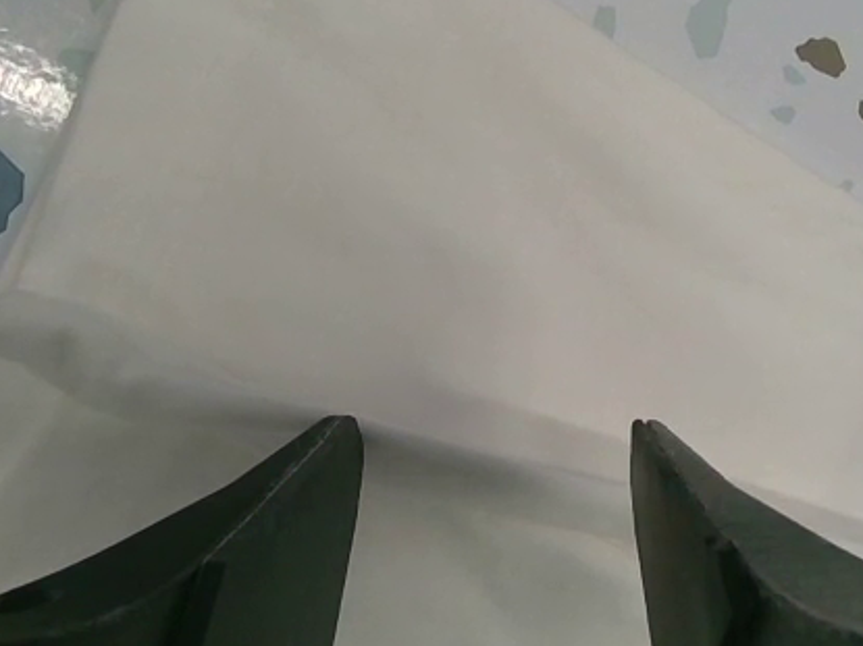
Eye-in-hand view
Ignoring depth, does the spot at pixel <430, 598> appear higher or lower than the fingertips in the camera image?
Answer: Lower
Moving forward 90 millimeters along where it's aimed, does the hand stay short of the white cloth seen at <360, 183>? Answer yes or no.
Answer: No
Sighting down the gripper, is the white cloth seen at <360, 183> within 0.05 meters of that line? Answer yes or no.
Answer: Yes
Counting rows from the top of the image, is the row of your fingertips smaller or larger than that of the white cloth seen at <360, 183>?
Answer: Larger
